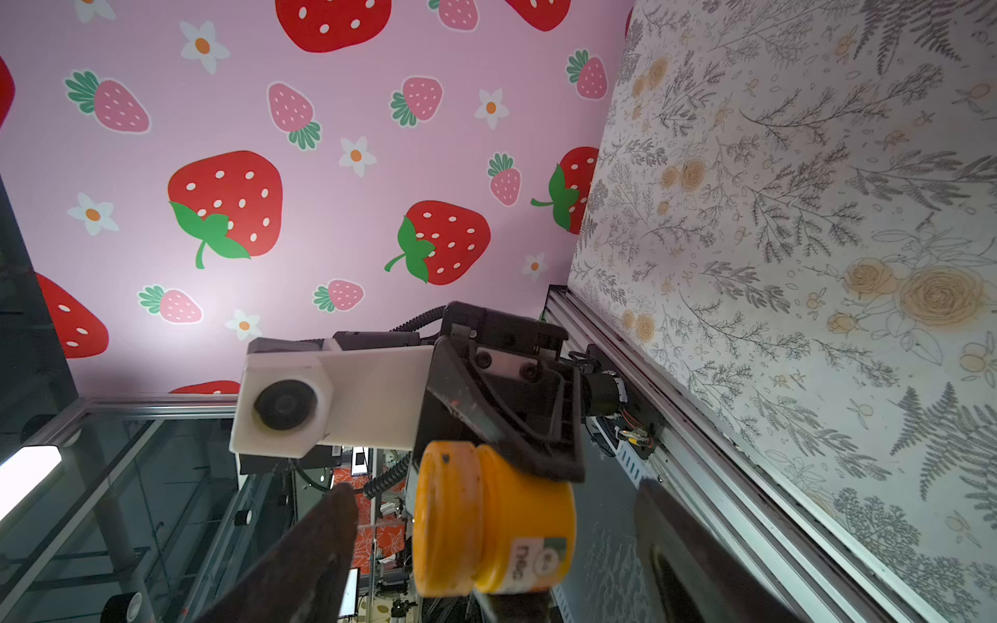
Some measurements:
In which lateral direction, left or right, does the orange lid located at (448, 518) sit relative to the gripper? Left.
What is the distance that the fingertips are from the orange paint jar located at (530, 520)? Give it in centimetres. 1.1 cm.
